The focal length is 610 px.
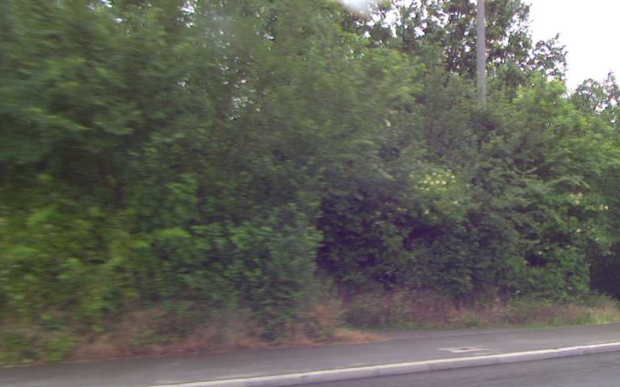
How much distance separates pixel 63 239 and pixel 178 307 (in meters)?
1.89

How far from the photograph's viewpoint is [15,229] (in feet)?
30.1

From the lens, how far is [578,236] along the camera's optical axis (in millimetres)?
15353

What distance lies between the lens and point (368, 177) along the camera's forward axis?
46.6 feet

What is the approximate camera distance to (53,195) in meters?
9.44

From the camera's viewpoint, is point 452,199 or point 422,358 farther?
point 452,199

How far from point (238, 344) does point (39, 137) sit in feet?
13.4

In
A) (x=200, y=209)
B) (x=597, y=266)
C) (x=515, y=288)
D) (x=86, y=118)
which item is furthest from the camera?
(x=597, y=266)

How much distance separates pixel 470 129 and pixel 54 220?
10.7 meters

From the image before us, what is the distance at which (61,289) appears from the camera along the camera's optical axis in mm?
9518

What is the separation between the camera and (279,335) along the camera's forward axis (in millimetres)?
10510

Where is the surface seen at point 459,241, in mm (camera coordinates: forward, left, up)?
(14569, -3636, -1101)

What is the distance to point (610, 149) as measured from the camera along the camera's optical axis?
17.5 m

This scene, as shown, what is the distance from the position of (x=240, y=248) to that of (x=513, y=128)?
8.85m

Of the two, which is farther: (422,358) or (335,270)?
(335,270)

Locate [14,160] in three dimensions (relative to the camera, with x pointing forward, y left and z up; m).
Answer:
(9.83, 4.25, 0.43)

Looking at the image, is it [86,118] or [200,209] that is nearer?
[86,118]

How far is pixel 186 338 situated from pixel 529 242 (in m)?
9.59

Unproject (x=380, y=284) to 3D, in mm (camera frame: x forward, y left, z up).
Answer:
(15110, -1760, -2160)

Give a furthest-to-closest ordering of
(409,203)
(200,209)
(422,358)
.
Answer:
1. (409,203)
2. (200,209)
3. (422,358)

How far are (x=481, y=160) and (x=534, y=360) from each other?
6.75 m

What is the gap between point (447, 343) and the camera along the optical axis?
32.0 feet

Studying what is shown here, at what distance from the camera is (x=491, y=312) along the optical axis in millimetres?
13877
